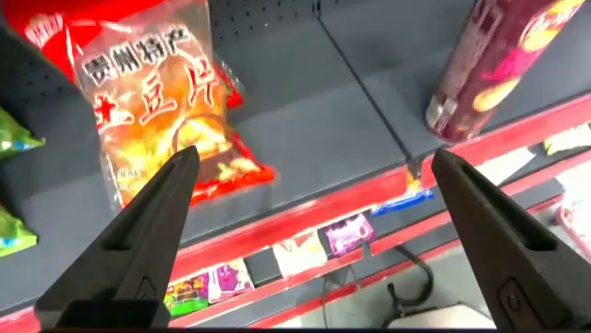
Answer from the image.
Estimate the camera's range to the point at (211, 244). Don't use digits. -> Thirty-four centimetres
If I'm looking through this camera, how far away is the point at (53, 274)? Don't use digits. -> Thirty-three centimetres
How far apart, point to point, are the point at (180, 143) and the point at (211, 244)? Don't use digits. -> Eleven centimetres
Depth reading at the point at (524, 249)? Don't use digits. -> Eight centimetres
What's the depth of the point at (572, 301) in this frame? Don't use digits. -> Seven centimetres
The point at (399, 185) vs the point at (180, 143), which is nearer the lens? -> The point at (180, 143)
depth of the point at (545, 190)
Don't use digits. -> One hundred sixteen centimetres
